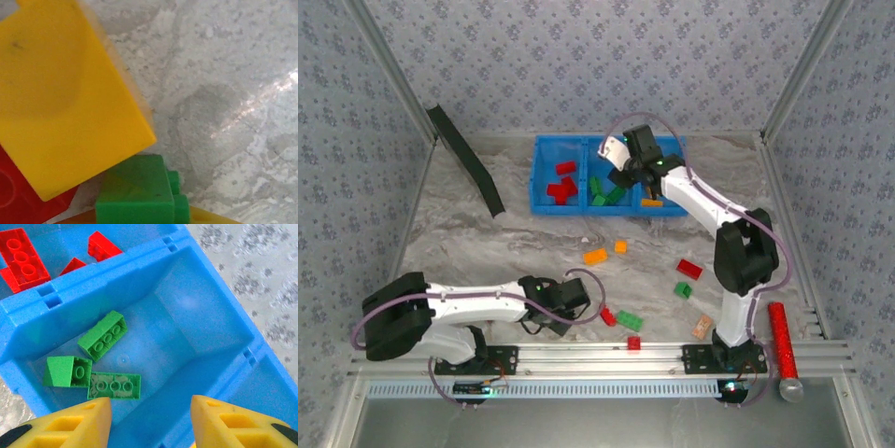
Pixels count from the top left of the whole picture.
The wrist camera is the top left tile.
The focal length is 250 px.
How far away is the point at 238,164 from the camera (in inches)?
3.58

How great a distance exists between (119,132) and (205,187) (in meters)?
0.052

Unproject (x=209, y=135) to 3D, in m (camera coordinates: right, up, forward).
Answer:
(0.021, -0.008, 0.089)

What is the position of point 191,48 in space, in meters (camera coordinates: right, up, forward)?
(0.014, 0.021, 0.083)

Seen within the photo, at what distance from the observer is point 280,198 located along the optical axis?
9.4 centimetres

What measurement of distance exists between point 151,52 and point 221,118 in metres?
0.033

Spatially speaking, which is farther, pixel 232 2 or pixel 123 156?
pixel 232 2

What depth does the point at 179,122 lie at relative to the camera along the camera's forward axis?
0.287 ft

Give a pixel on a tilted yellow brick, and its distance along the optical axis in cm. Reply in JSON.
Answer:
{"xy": [54, 94], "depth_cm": 5.3}

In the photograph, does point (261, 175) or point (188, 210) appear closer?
point (188, 210)

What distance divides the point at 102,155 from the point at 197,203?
5.4cm

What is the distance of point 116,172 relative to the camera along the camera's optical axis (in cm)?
7.6

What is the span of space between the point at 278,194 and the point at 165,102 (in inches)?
2.20

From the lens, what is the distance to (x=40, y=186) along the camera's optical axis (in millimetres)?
57

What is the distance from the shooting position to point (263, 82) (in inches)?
3.36

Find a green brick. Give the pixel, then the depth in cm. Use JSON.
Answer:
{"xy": [133, 214], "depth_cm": 6.0}

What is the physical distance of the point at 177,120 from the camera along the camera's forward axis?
0.087 m

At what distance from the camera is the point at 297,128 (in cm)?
8.9
